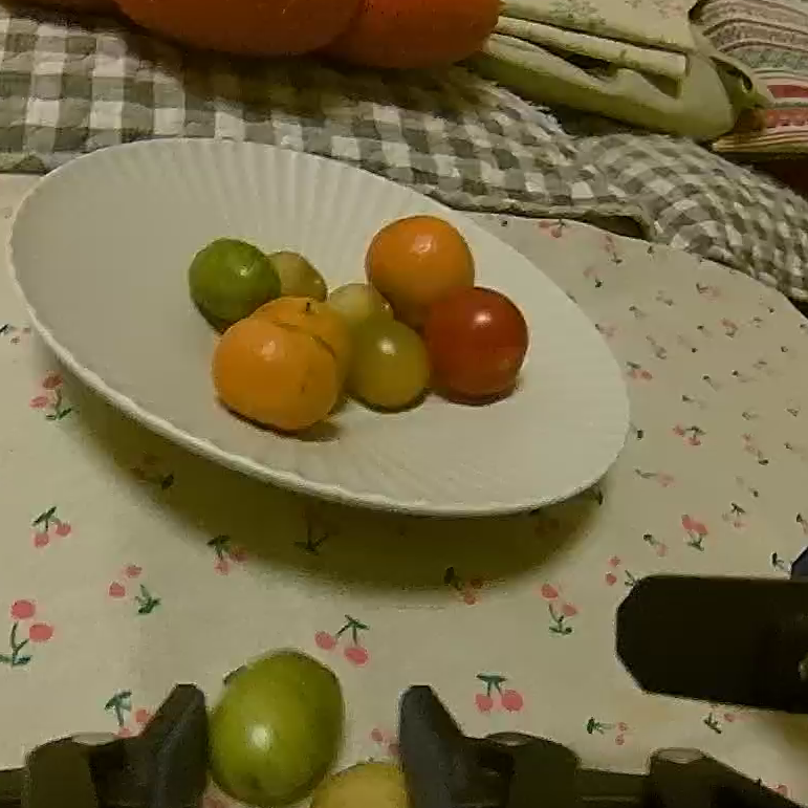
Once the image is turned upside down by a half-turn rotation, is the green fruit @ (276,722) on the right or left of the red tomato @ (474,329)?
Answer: right
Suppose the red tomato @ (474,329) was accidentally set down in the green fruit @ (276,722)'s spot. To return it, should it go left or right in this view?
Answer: right
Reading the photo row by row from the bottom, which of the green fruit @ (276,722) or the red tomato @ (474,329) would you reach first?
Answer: the green fruit
